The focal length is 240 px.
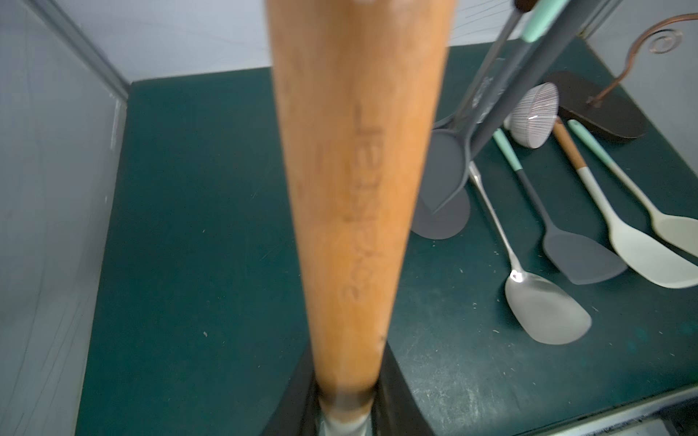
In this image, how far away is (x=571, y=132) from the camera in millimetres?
513

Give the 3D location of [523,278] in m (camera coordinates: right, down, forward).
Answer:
(0.289, 0.102, 0.394)

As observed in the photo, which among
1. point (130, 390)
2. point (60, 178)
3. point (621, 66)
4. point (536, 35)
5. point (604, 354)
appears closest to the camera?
point (536, 35)

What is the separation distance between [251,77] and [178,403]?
57.3 cm

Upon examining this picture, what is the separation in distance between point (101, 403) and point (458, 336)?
1.656 ft

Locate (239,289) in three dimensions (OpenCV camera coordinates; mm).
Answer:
(-167, 116, 386)

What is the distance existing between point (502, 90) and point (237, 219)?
16.19 inches

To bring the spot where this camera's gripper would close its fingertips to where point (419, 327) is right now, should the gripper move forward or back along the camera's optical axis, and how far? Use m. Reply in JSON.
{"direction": "forward", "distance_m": 0.276}

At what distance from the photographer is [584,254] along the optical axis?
38.9 cm

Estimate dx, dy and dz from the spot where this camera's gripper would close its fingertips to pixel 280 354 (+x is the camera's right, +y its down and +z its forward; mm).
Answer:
(-93, 145, 258)

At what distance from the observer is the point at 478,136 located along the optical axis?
281mm

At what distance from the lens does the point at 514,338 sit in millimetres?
369

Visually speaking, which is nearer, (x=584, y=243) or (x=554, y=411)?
(x=554, y=411)

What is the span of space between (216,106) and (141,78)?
0.554 ft

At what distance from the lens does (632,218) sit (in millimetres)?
442

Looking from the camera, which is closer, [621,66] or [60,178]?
[60,178]

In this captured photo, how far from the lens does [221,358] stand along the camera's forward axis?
35.0 centimetres

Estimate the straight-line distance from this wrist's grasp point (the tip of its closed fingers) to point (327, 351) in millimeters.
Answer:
28

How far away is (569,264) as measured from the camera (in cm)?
38.3

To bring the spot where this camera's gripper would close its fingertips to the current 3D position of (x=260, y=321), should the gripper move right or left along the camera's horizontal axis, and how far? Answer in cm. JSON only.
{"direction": "left", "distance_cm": 12.7}

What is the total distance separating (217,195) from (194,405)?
29.7 centimetres

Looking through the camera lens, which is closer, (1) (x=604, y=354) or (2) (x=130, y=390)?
(2) (x=130, y=390)

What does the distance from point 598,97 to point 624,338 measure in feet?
1.451

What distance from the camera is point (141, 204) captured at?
0.436 metres

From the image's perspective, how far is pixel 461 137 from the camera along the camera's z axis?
0.278 metres

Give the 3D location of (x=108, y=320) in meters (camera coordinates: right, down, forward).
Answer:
(-0.354, 0.155, 0.365)

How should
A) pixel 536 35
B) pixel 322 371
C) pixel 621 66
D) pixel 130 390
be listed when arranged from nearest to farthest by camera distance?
pixel 322 371
pixel 536 35
pixel 130 390
pixel 621 66
